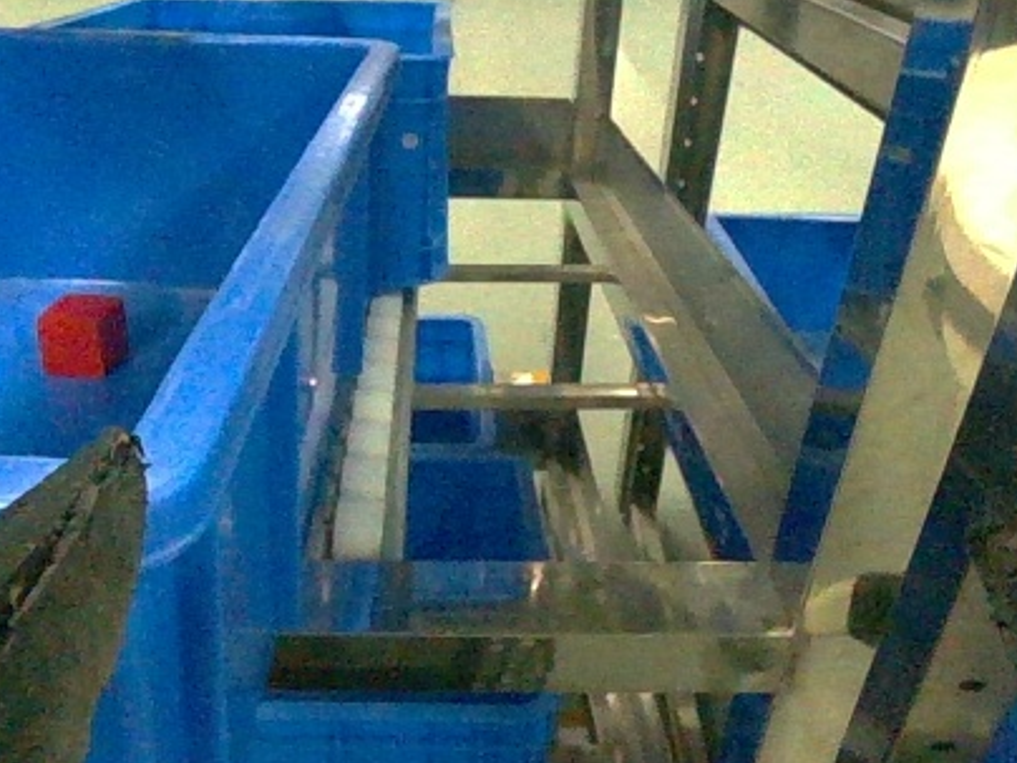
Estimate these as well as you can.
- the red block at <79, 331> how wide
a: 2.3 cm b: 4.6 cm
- b
